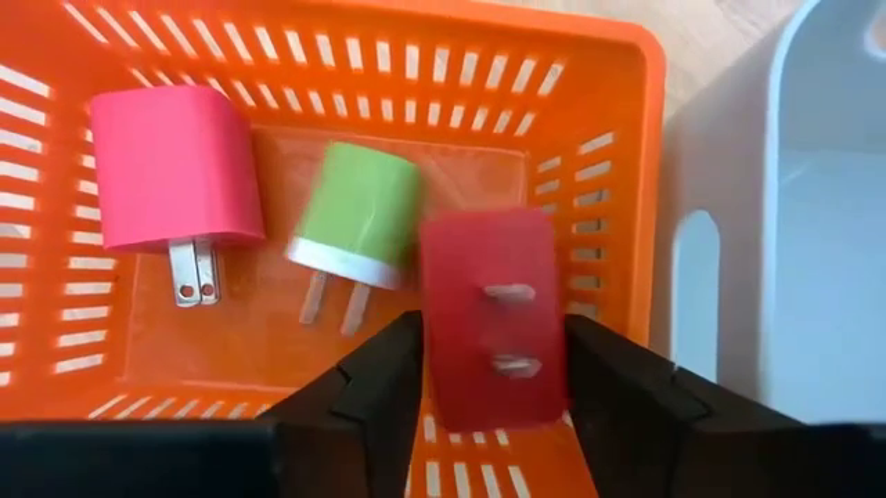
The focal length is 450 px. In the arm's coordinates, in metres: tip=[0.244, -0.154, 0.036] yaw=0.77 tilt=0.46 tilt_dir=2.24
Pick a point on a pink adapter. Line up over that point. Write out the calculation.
Pink adapter: pixel (175, 174)
Spot straight below the gripper: (489, 328)
Offset right in the image ≈ -0.076 m
Offset up in the image ≈ 0.036 m
Image right, in the arm's axes = (cos(yaw), sin(yaw)) = (cos(0.77), sin(0.77)) = (0.718, 0.696)
Image up, in the arm's axes = (-sin(yaw), cos(yaw)) = (-0.696, 0.718)
Move = offset right × image right + offset up × image up = -0.076 × (0.718, 0.696) + 0.036 × (-0.696, 0.718) = (-0.080, -0.027) m
Goal = tip + move = (0.244, -0.154) + (-0.080, -0.027) = (0.164, -0.181) m
Distance to move = √((-0.080)² + (-0.027)²) = 0.084 m
Already lined up (within 0.02 m)? 0.084 ≥ 0.02, so no
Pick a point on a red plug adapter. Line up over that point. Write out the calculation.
Red plug adapter: pixel (493, 332)
Spot straight below the gripper: (489, 328)
Offset right in the image ≈ -0.003 m
Offset up in the image ≈ 0.000 m
Image right, in the arm's axes = (cos(yaw), sin(yaw)) = (cos(0.77), sin(0.77)) = (0.718, 0.696)
Image up, in the arm's axes = (-sin(yaw), cos(yaw)) = (-0.696, 0.718)
Move = offset right × image right + offset up × image up = -0.003 × (0.718, 0.696) + 0.000 × (-0.696, 0.718) = (-0.002, -0.002) m
Goal = tip + move = (0.244, -0.154) + (-0.002, -0.002) = (0.242, -0.156) m
Distance to move = √((-0.002)² + (-0.002)²) = 0.003 m
Already lined up (within 0.02 m)? 0.003 < 0.02, so yes
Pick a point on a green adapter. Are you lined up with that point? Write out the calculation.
Green adapter: pixel (357, 215)
Spot straight below the gripper: (489, 328)
Offset right in the image ≈ -0.033 m
Offset up in the image ≈ 0.028 m
Image right, in the arm's axes = (cos(yaw), sin(yaw)) = (cos(0.77), sin(0.77)) = (0.718, 0.696)
Image up, in the arm's axes = (-sin(yaw), cos(yaw)) = (-0.696, 0.718)
Move = offset right × image right + offset up × image up = -0.033 × (0.718, 0.696) + 0.028 × (-0.696, 0.718) = (-0.043, -0.003) m
Goal = tip + move = (0.244, -0.154) + (-0.043, -0.003) = (0.201, -0.157) m
Distance to move = √((-0.043)² + (-0.003)²) = 0.043 m
Lined up (within 0.02 m)? 0.043 ≥ 0.02, so no
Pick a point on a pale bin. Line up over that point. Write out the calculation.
Pale bin: pixel (817, 208)
Spot straight below the gripper: (489, 328)
Offset right in the image ≈ 0.125 m
Offset up in the image ≈ 0.039 m
Image right, in the arm's axes = (cos(yaw), sin(yaw)) = (cos(0.77), sin(0.77)) = (0.718, 0.696)
Image up, in the arm's axes = (-sin(yaw), cos(yaw)) = (-0.696, 0.718)
Move = offset right × image right + offset up × image up = 0.125 × (0.718, 0.696) + 0.039 × (-0.696, 0.718) = (0.063, 0.115) m
Goal = tip + move = (0.244, -0.154) + (0.063, 0.115) = (0.307, -0.039) m
Distance to move = √(0.063² + 0.115²) = 0.131 m
Already lined up (within 0.02 m)? 0.131 ≥ 0.02, so no
